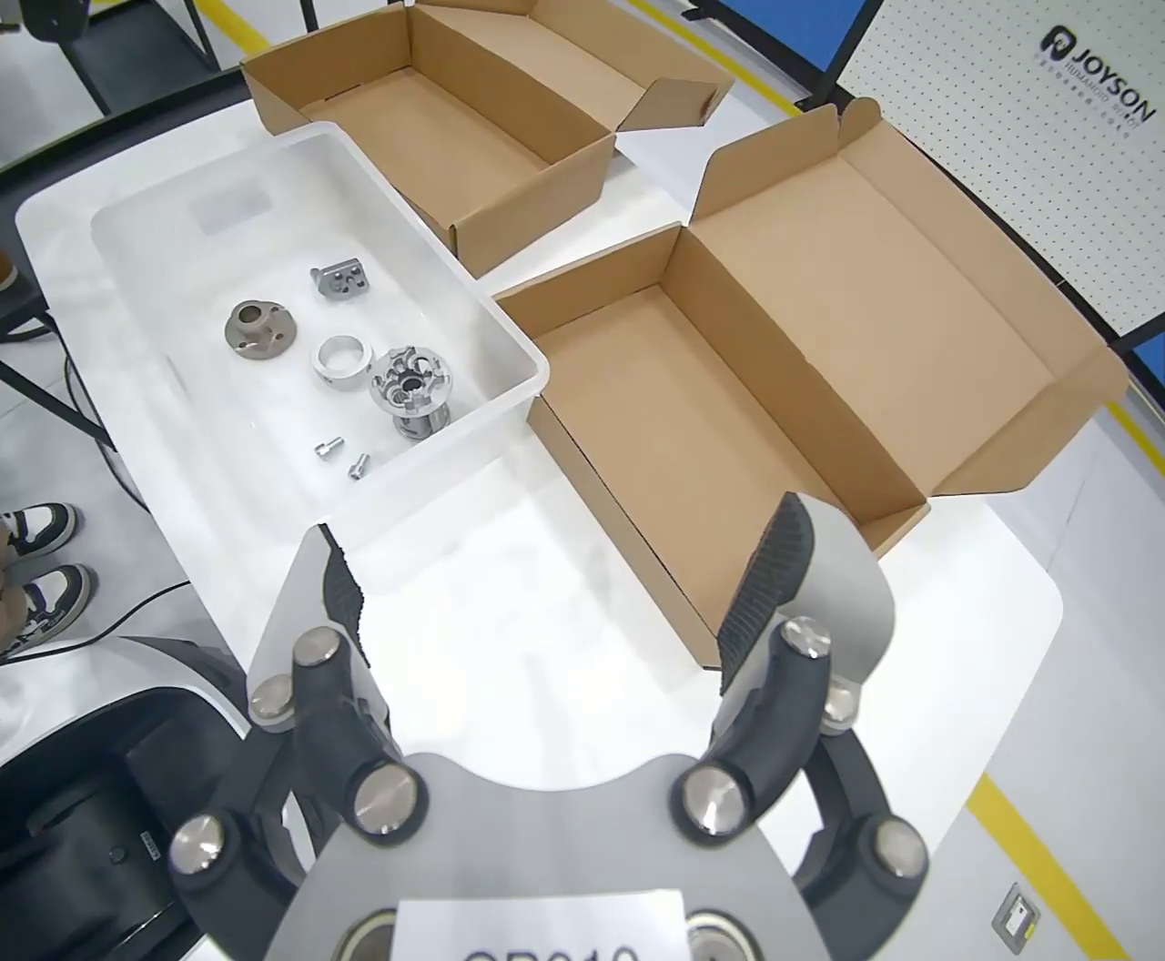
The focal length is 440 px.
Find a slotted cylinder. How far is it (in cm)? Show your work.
Location: (412, 389)
Edges: (386, 412), (446, 365)
Size in the image = sqrt((446 - 386)^2 + (412 - 365)^2) = 76 px
Physical size ≈ 5.3 cm
Distance = focal length * physical size / size in the image = 440 * 5.3 / 76 = 30.7 cm
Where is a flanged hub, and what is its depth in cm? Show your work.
Location: (260, 333)
Edges: (225, 330), (297, 330)
Size in the image = 297 - 225 = 72 px
Physical size ≈ 5.6 cm
Distance = focal length * physical size / size in the image = 440 * 5.6 / 72 = 34.2 cm
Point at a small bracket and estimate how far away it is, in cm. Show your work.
Location: (341, 278)
Edges: (316, 287), (365, 275)
Size in the image = sqrt((365 - 316)^2 + (287 - 275)^2) = 50 px
Physical size ≈ 4.3 cm
Distance = focal length * physical size / size in the image = 440 * 4.3 / 50 = 37.8 cm
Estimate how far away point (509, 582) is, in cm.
32.7
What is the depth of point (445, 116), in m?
0.495
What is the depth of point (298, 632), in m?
0.086
